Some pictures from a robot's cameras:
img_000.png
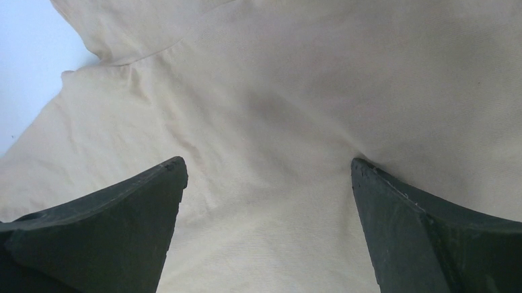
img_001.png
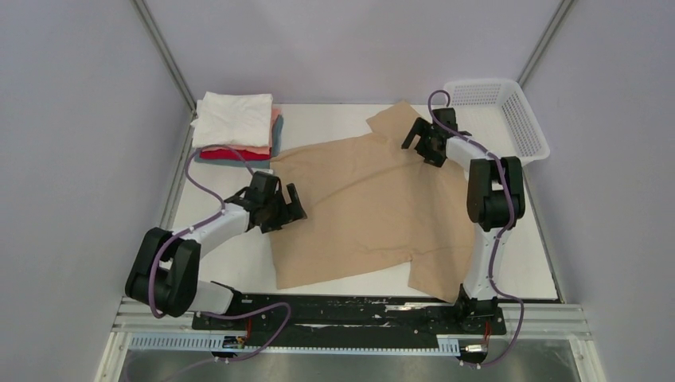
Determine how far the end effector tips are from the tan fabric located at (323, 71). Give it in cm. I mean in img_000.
Roughly 5.5 centimetres.
